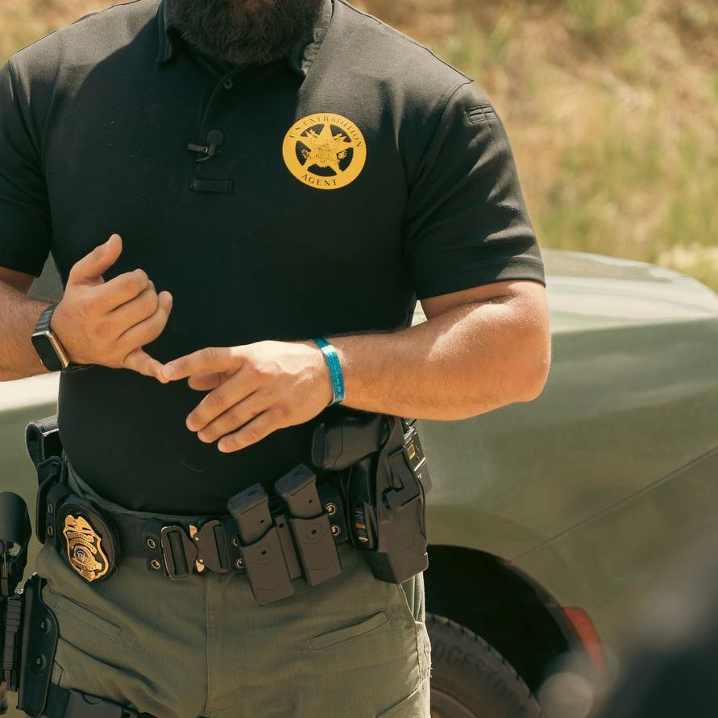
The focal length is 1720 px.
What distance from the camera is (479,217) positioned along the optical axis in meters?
2.32

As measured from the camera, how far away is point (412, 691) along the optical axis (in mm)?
2374

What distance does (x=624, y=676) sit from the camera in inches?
27.6

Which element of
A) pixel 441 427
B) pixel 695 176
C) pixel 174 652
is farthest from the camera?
pixel 695 176

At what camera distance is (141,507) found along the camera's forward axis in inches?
90.8

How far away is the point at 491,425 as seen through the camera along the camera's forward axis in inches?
117

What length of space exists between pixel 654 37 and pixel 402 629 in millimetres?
10110

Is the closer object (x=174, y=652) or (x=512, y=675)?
(x=174, y=652)

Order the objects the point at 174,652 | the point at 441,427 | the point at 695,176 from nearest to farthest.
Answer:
the point at 174,652 < the point at 441,427 < the point at 695,176

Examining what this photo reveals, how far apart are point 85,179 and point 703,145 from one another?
877 cm

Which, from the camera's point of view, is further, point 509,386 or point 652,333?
point 652,333

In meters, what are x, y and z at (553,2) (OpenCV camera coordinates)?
(1.32, -2.43, 11.84)

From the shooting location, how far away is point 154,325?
2176 mm

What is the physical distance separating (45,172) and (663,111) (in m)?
9.14

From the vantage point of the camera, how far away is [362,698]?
2.30 m

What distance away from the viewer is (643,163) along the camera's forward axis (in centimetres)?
1007

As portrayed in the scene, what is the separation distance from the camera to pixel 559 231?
8.89 m

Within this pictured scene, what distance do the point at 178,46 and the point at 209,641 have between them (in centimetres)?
83

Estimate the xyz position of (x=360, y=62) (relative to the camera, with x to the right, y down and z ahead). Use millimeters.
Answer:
(2, -411, 2386)

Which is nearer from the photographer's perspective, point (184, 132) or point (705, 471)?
point (184, 132)

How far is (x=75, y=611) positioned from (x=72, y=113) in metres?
0.69

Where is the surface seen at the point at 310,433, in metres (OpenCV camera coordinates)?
(-0.07, 0.10, 2.34)

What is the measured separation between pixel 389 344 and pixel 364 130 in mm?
292
